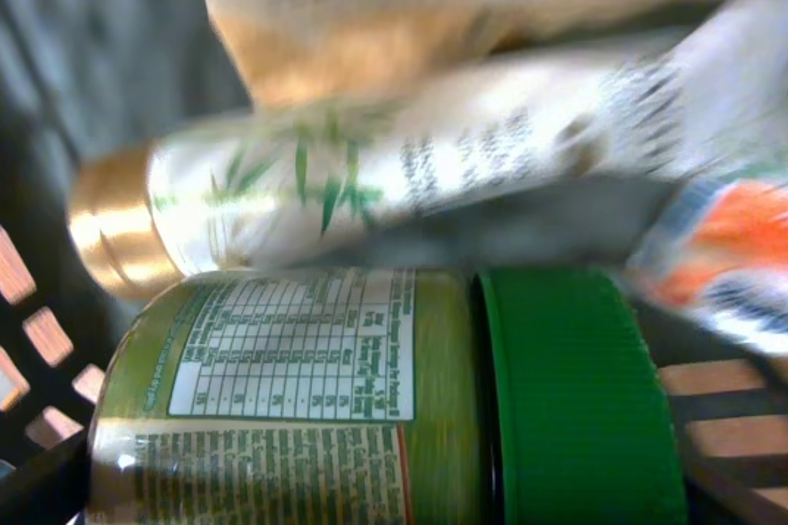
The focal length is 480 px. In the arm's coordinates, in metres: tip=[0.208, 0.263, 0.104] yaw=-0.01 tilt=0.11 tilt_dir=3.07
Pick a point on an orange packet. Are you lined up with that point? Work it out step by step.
Orange packet: at (731, 262)
Where the gripper would land: (390, 244)
Gap right in the image ≈ 0.107 m
Gap up in the image ≈ 0.010 m (measured in the arm's xy plane; from this camera angle, the point appears below the landing spot)
Image right, in the arm's axes = (cos(yaw), sin(yaw)) = (cos(-0.01), sin(-0.01)) = (1.000, -0.010)
Image up, in the arm's axes = (-sin(yaw), cos(yaw)) = (0.010, 1.000)
Move = gap right × image right + gap up × image up = 0.107 × (1.000, -0.010) + 0.010 × (0.010, 1.000) = (0.107, 0.009) m
Target = tip + move = (0.208, 0.263) + (0.107, 0.009) = (0.315, 0.272) m
Length of the move = √(0.107² + 0.009²) = 0.107 m
Lined up (within 0.02 m)? 0.107 ≥ 0.02, so no
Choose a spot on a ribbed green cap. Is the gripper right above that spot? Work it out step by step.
Ribbed green cap: at (587, 428)
Where the gripper would land: (390, 244)
Gap right in the image ≈ 0.034 m
Gap up in the image ≈ 0.024 m (measured in the arm's xy plane; from this camera angle, the point appears below the landing spot)
Image right, in the arm's axes = (cos(yaw), sin(yaw)) = (cos(-0.01), sin(-0.01)) = (1.000, -0.010)
Image up, in the arm's axes = (-sin(yaw), cos(yaw)) = (0.010, 1.000)
Move = gap right × image right + gap up × image up = 0.034 × (1.000, -0.010) + 0.024 × (0.010, 1.000) = (0.034, 0.024) m
Target = tip + move = (0.208, 0.263) + (0.034, 0.024) = (0.242, 0.287) m
Length of the move = √(0.034² + 0.024²) = 0.042 m
Lined up (within 0.02 m)? 0.042 ≥ 0.02, so no
